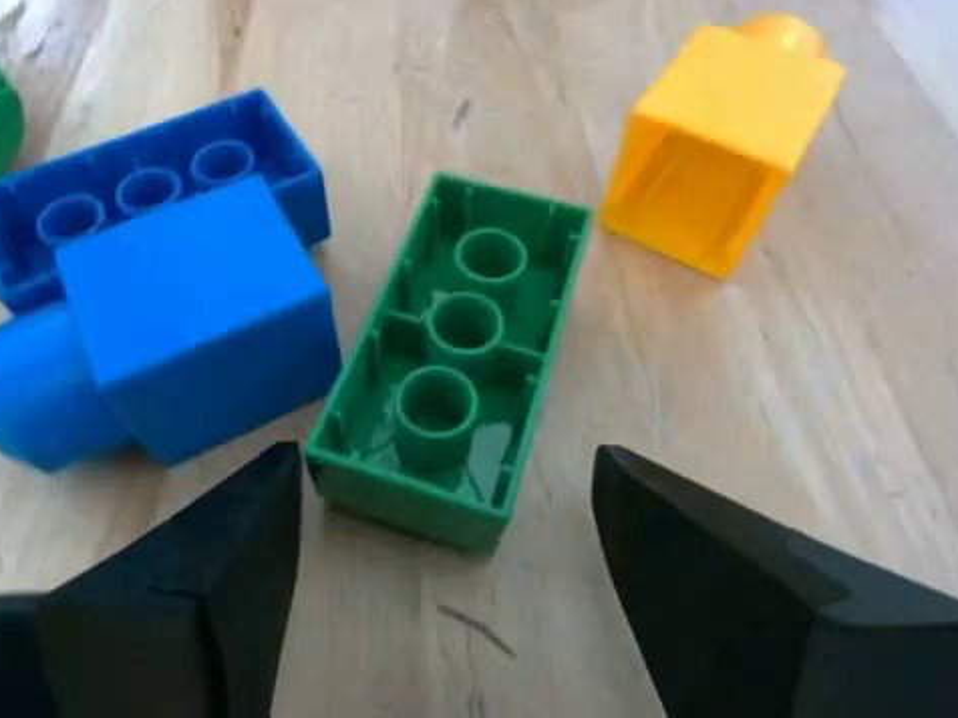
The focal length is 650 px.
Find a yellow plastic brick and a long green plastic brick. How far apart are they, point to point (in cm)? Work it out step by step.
Yellow plastic brick: at (725, 117), depth ≈ 12.0 cm
Long green plastic brick: at (431, 332), depth ≈ 10.6 cm
Offset across the image ≈ 6.9 cm
Depth offset = 12.0 - 10.6 = 1.4 cm
Total distance = √(offset across the image² + depth offset²) = √(6.9² + 1.4²) = 7.0 cm
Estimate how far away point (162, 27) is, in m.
0.20
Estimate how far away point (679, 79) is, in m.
0.13
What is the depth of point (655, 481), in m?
0.09
